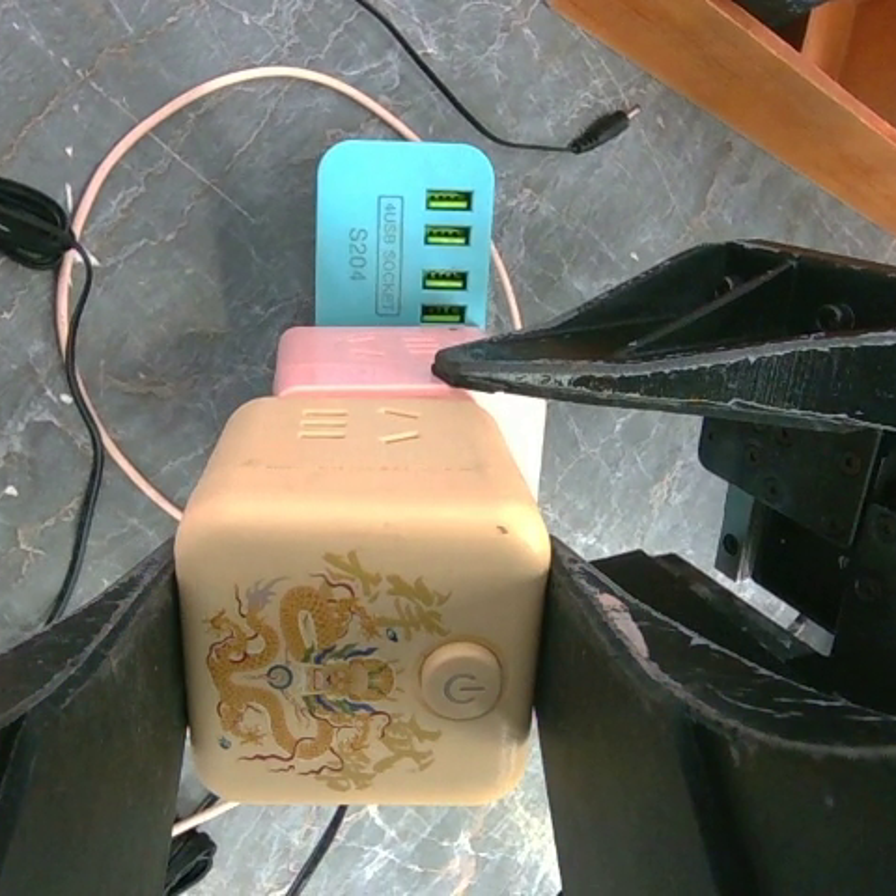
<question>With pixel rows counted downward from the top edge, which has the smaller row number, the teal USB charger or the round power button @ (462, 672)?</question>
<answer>The teal USB charger.</answer>
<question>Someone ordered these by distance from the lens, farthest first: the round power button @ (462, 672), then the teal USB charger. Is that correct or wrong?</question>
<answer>Wrong.</answer>
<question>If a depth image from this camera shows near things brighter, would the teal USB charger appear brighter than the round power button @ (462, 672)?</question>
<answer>No.</answer>
